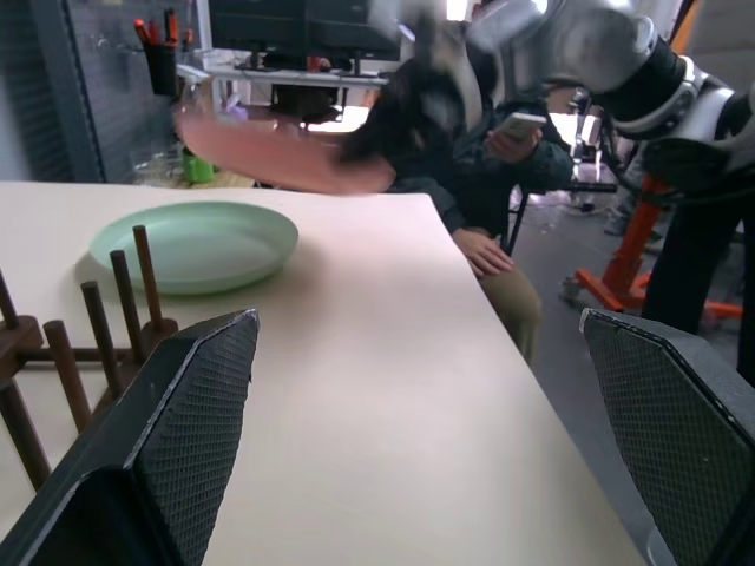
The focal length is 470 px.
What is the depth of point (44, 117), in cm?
103.6
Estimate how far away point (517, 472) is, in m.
0.271
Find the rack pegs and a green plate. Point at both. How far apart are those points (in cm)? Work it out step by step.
Rack pegs: at (104, 333), depth ≈ 26.2 cm
Green plate: at (195, 244), depth ≈ 50.7 cm
Gap in the image plane ≈ 8.4 cm
Depth gap = 50.7 - 26.2 = 24.5 cm
Distance = √(gap in the image plane² + depth gap²) = √(8.4² + 24.5²) = 25.9 cm
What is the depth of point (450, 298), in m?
0.442
